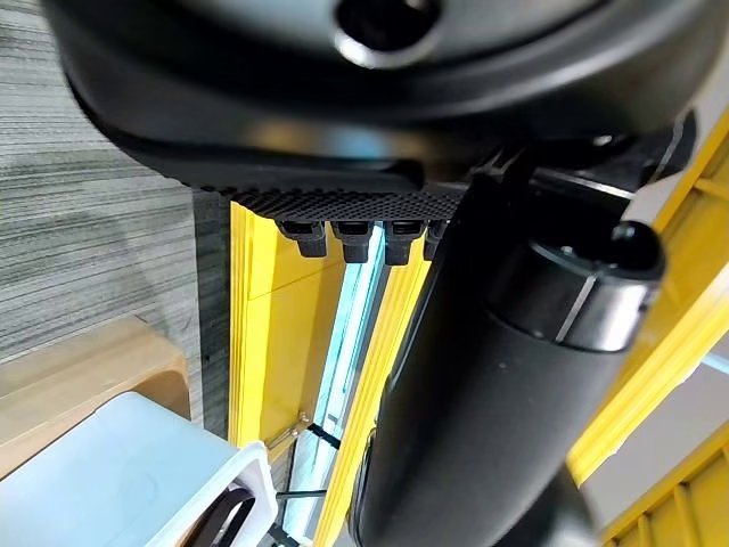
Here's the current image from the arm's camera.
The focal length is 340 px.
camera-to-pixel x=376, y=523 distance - 9 cm.
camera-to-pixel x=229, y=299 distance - 104 cm.
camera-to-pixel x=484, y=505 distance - 7 cm.
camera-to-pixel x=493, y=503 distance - 7 cm.
